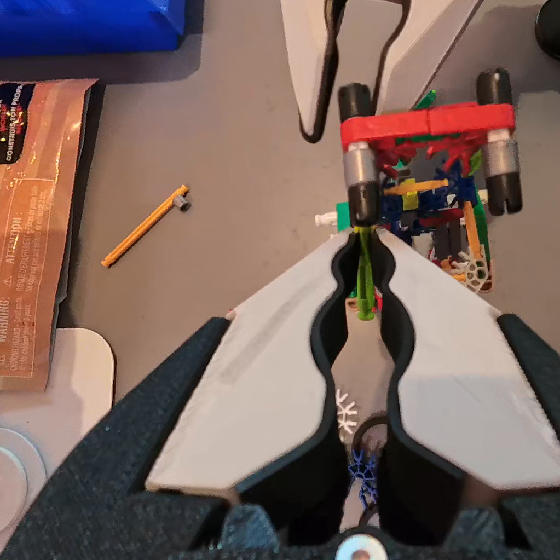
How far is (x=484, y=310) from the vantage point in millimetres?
89

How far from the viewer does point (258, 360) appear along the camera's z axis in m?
0.09

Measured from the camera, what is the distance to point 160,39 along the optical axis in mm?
372

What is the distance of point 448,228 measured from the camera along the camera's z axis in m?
0.15

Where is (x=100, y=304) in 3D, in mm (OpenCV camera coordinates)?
(-129, 19, 373)

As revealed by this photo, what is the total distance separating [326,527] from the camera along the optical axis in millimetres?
301

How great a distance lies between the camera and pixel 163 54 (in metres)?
0.39

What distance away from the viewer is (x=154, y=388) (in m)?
0.09

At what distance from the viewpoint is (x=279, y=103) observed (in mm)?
359

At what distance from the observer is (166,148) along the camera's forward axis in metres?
0.38
